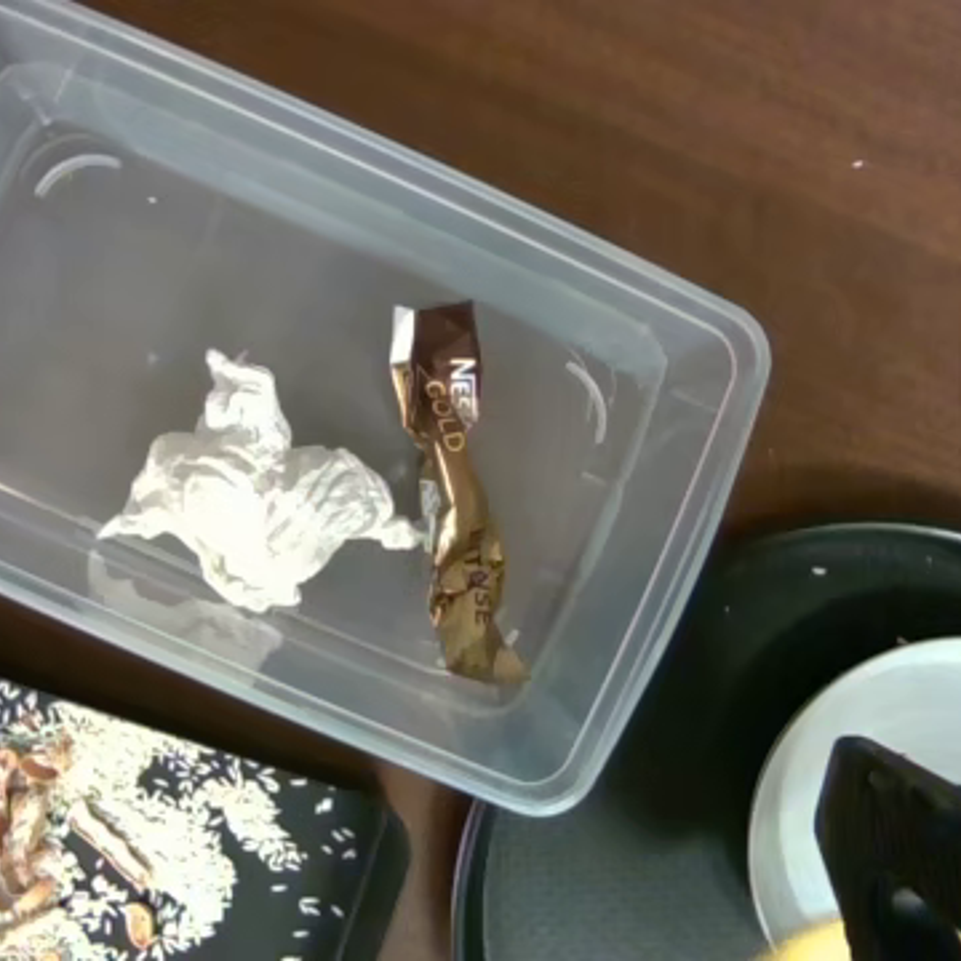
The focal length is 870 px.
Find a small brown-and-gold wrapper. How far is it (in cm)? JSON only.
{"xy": [436, 345], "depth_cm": 34.6}
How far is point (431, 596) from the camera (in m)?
0.366
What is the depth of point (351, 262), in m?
0.384
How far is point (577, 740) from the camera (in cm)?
29.4
